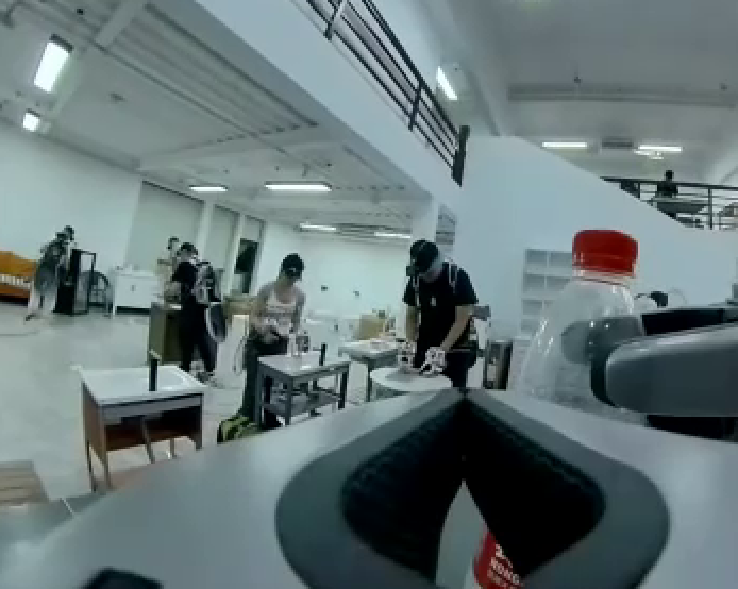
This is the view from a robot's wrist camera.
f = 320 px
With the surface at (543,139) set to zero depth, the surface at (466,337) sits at -16 feet.
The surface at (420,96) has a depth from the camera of 11 feet.
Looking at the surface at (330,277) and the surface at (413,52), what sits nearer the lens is the surface at (413,52).
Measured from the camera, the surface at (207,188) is 19 feet away.
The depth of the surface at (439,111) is 13 feet.
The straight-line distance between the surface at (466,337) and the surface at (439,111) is 11 feet.
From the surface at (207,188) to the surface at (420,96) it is 14 feet.
